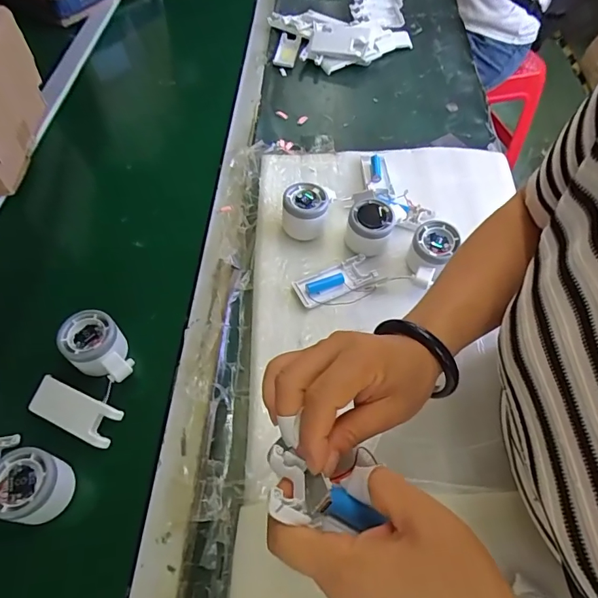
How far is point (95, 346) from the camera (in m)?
0.452
